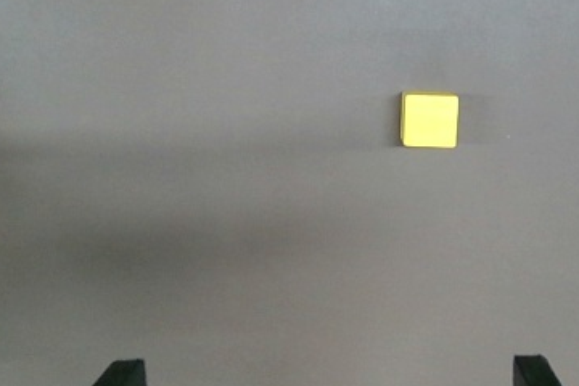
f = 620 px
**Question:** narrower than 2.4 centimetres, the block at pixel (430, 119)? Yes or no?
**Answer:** No.

